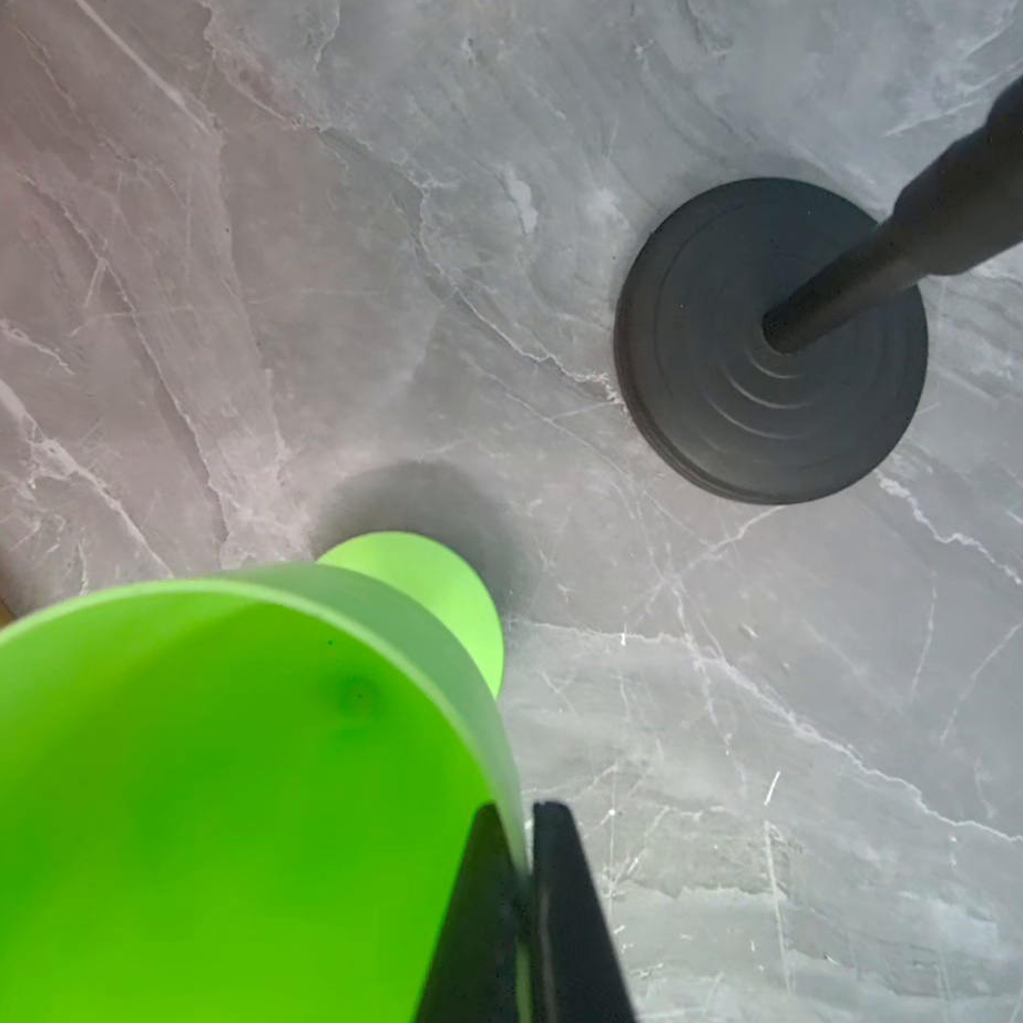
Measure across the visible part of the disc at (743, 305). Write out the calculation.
Real size ≈ 11.1 cm
Edges: (680, 206), (856, 481)
Size in the image = √((856 - 680)² + (481 - 206)²) = 326 px
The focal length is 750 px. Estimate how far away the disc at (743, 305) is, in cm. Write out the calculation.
Distance = focal length · real size / size in the image = 750 · 11.1 / 326 = 25.5 cm
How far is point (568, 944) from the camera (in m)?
0.069
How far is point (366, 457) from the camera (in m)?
0.274
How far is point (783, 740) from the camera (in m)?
0.265
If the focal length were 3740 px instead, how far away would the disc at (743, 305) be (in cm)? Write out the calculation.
Distance = focal length · real size / size in the image = 3740 · 11.1 / 326 = 127.3 cm
